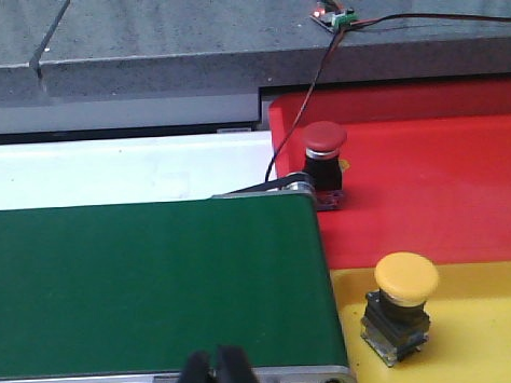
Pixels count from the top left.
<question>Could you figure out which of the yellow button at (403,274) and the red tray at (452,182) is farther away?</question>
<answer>the red tray</answer>
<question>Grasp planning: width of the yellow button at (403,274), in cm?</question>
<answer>3.5 centimetres</answer>
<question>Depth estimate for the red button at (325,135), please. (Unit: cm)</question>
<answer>43.9 centimetres</answer>
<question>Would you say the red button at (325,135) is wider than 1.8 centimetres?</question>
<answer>yep</answer>
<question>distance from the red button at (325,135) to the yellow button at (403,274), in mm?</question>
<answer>157 millimetres</answer>
